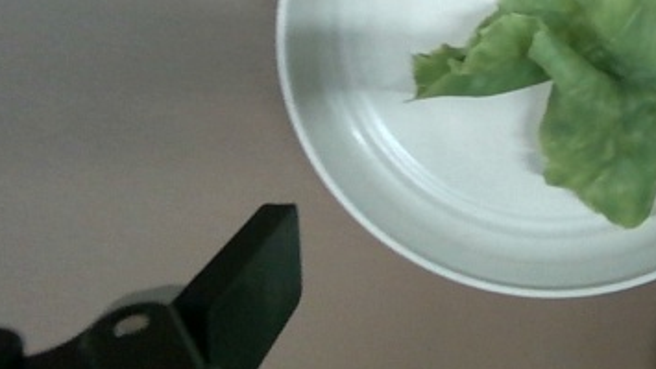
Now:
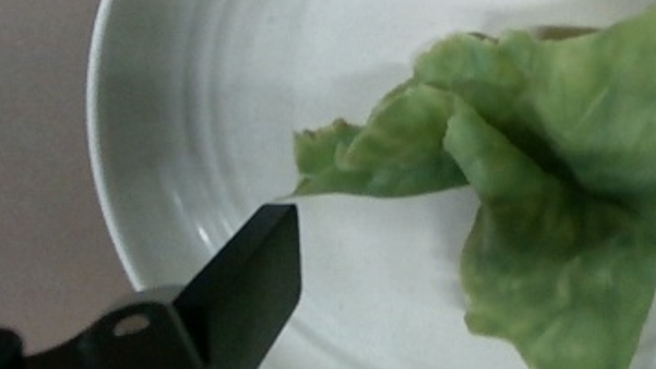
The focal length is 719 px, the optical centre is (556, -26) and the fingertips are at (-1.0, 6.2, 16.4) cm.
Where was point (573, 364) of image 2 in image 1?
[618, 197]
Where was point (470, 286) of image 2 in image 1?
[546, 150]
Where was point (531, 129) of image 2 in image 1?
[582, 40]
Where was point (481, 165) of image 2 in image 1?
[557, 64]
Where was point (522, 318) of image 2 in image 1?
[581, 170]
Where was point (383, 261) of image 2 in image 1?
[477, 142]
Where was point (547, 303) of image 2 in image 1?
[599, 158]
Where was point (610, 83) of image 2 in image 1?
[642, 4]
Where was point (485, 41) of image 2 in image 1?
out of view
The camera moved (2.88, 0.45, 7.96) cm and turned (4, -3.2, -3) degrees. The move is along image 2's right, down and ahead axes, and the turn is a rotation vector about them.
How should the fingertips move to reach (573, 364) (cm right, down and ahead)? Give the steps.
Match in image 1: (618, 197)
Lens distortion: small
Without the rotation = (618, 197) rotated by (-4, 3.2, 3) degrees = (647, 259)
Parallax in y = 259 - 364 = -105 px
Pixels from centre = 259 - (-26) = 285 px
Depth = (focal length · move down - pixels from centre · move ahead) / parallax = (719 · 0.45 - 285 · 7.96) / (-105) = (323.55 - 2268.6) / (-105) = -1945.05 / (-105) = 18.5 cm
Right of the camera = (x - centre x) · depth / focal length = (573 - 556) · 18.5 / 719 = 0.4 cm
Down from the camera = (y - centre y) · depth / focal length = (364 - (-26)) · 18.5 / 719 = 10.0 cm
Offset = (right, down, depth) - fingertips = (0.4, 10.0, 18.5) - (-1.0, 6.2, 16.4) = (1.4, 3.8, 2.1) cm
Between the fingers? no
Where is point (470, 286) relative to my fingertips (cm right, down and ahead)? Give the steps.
Match in image 1: (546, 150)
Lens distortion: small
Without the rotation = (546, 150) rotated by (-4, 3.2, 3) degrees = (576, 205)
Parallax in x = 576 - 470 = 106 px
Pixels from centre = 576 - 556 = 20 px
Depth = (focal length · move right - pixels from centre · move ahead) / parallax = (719 · 2.88 - 20 · 7.96) / 106 = (2070.72 - 159.2) / 106 = 1911.52 / 106 = 18.0 cm
Right of the camera = (x - centre x) · depth / focal length = (470 - 556) · 18.0 / 719 = -2.2 cm
Down from the camera = (y - centre y) · depth / focal length = (286 - (-26)) · 18.0 / 719 = 7.8 cm
Offset = (right, down, depth) - fingertips = (-2.2, 7.8, 18.0) - (-1.0, 6.2, 16.4) = (-1.2, 1.6, 1.6) cm
Between the fingers? maybe
